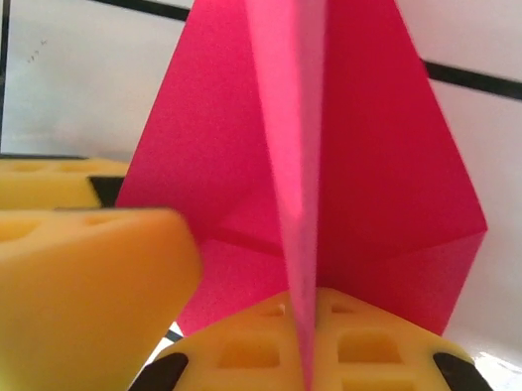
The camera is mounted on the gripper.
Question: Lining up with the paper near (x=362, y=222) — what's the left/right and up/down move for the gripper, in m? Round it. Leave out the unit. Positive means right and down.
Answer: (0.01, -0.02)

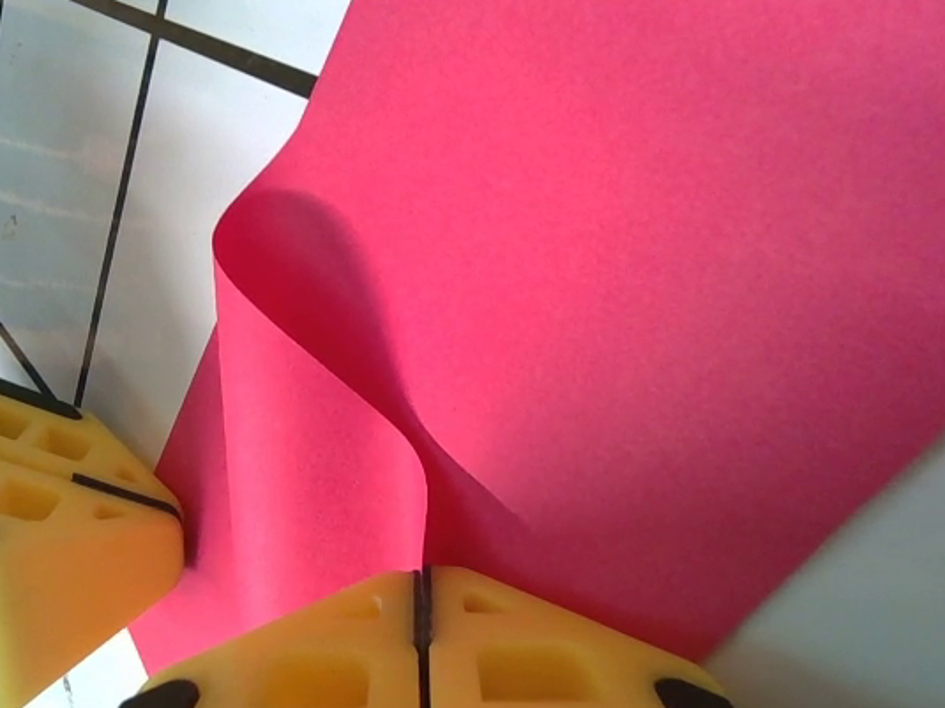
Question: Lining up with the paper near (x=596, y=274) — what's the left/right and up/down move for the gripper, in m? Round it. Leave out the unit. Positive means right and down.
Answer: (0.02, -0.04)

